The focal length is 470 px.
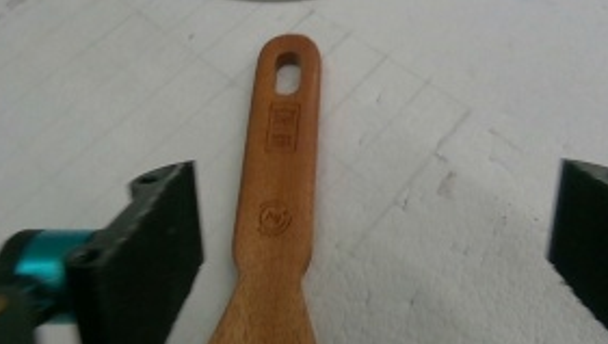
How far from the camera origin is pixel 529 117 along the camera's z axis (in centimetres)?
17.0

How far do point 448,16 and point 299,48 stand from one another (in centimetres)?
6.6

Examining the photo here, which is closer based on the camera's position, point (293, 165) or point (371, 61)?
point (293, 165)

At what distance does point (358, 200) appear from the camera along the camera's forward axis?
15.9cm

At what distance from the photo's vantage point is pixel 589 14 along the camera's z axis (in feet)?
0.626

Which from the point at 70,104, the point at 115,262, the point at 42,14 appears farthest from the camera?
the point at 42,14

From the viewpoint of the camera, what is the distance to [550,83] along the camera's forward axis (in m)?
0.176

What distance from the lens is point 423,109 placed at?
0.174 m

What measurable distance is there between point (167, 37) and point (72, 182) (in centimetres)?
7.0

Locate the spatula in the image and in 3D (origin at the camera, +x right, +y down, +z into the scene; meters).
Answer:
(273, 236), at (-0.009, 0.020, 0.145)

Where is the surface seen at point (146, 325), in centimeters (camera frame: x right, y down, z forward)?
(-2.5, 2.4, 7.5)

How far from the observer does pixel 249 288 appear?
139 mm

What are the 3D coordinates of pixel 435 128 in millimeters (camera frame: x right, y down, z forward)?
(49, -16, 170)

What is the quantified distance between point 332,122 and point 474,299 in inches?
3.08

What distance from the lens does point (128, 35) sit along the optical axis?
19.9cm

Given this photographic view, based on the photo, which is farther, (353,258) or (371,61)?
(371,61)

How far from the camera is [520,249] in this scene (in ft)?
0.487

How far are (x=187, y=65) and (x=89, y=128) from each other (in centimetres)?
4.4
